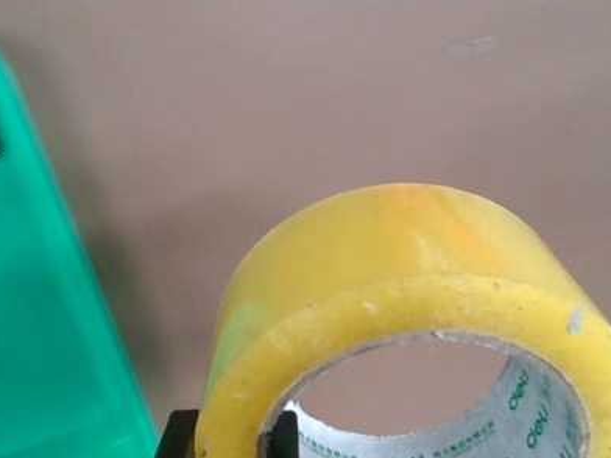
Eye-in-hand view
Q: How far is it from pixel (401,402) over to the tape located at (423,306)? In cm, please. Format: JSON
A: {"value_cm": 41.3}
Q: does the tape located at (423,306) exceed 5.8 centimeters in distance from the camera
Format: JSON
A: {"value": true}
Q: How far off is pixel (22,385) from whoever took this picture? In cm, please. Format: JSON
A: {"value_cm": 41.7}
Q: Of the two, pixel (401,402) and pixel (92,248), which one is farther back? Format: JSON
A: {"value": "pixel (401,402)"}
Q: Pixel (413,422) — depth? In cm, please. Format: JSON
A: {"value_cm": 52.0}
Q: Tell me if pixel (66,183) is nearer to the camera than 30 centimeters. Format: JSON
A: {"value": false}
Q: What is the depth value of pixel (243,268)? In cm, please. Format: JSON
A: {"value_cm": 15.6}
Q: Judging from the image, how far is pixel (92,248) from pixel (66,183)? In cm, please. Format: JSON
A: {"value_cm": 4.8}
